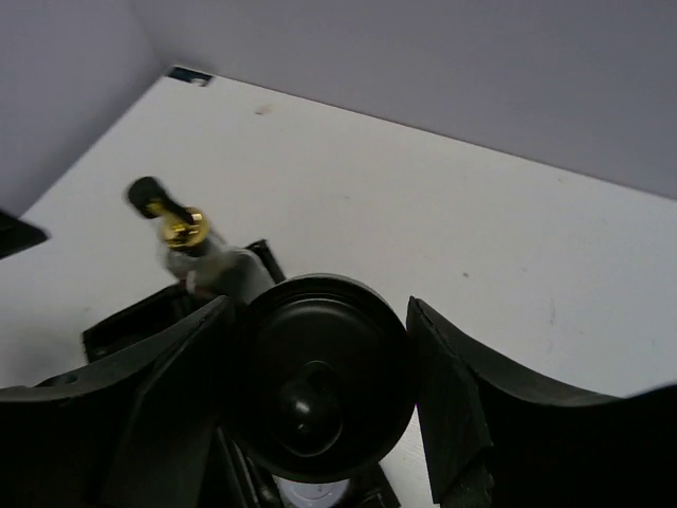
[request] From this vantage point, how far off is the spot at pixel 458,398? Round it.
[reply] approx. 9 centimeters
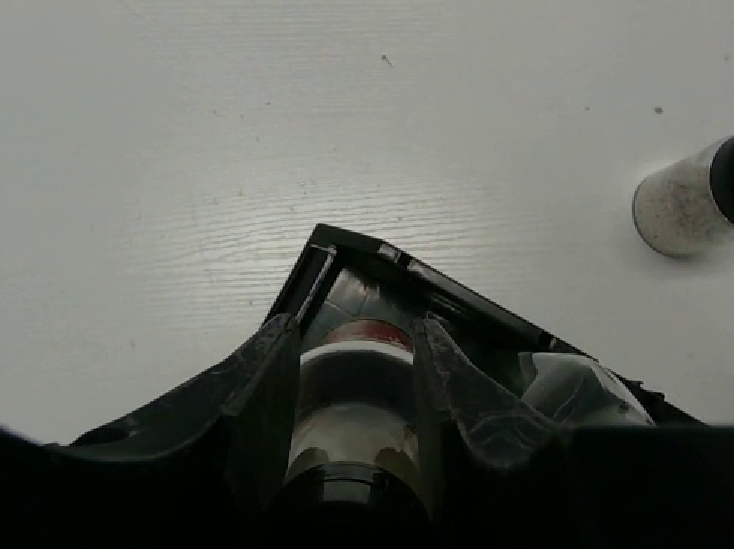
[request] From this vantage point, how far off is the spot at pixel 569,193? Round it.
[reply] approx. 42 centimeters
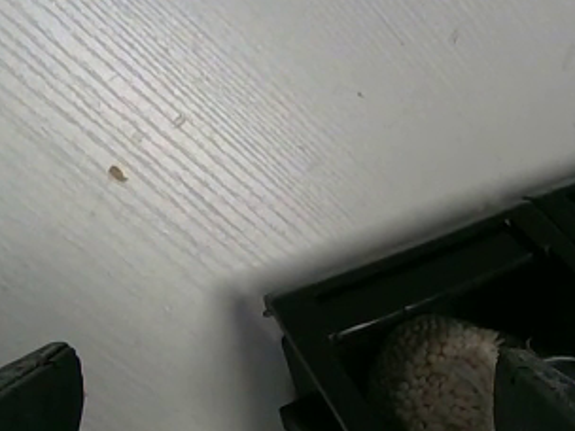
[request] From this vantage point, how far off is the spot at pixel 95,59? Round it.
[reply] approx. 26 centimeters
